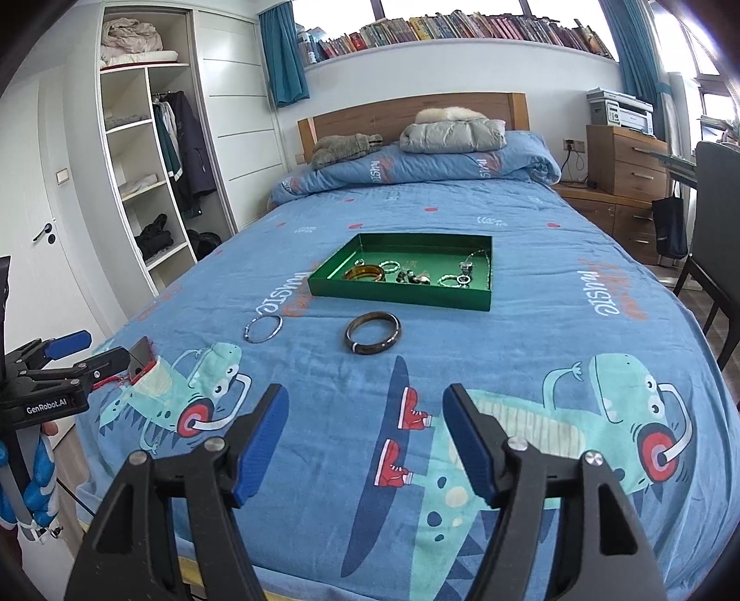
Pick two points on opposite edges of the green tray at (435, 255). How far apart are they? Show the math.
True size ≈ 30.8 cm
Edge pixels: (326, 261), (490, 273)
Size in pixels = √((490 − 326)² + (273 − 261)²) = 164 px
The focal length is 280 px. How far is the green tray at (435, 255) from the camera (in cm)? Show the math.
Distance from the camera = focal length × true size ÷ size in pixels = 280 × 30.8 ÷ 164 = 52.6 cm
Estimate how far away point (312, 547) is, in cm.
17.5
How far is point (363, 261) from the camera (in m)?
0.57
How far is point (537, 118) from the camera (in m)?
1.26
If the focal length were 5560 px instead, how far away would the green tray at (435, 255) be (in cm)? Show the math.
Distance from the camera = focal length × true size ÷ size in pixels = 5560 × 30.8 ÷ 164 = 1044.2 cm
